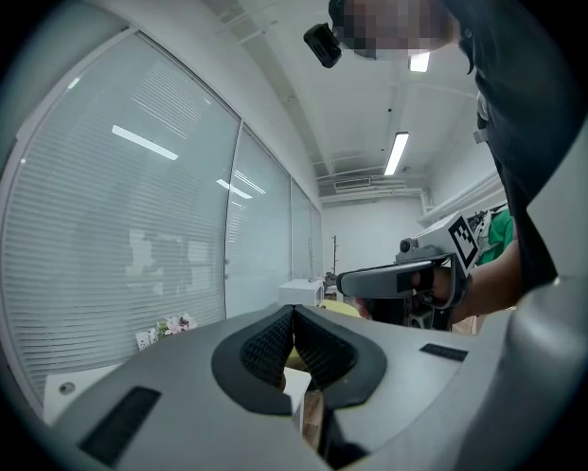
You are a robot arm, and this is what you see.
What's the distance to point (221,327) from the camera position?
67 mm
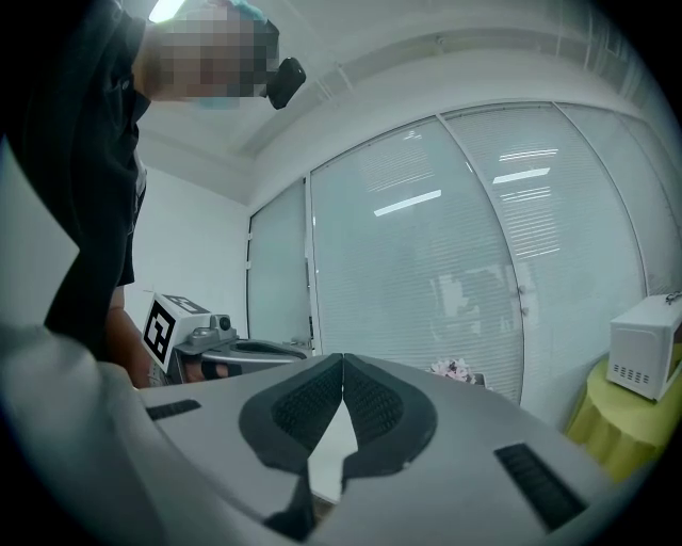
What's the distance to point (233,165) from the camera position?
1715 mm
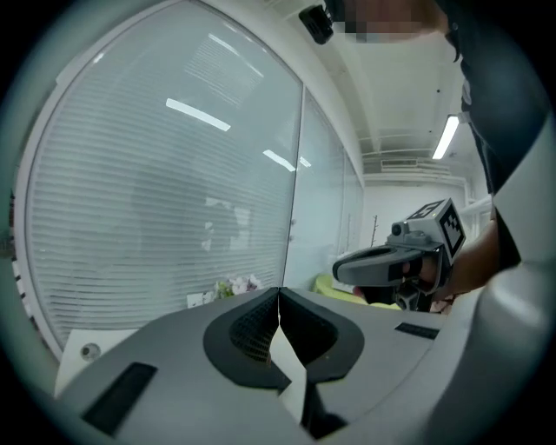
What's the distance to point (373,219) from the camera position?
2717 mm
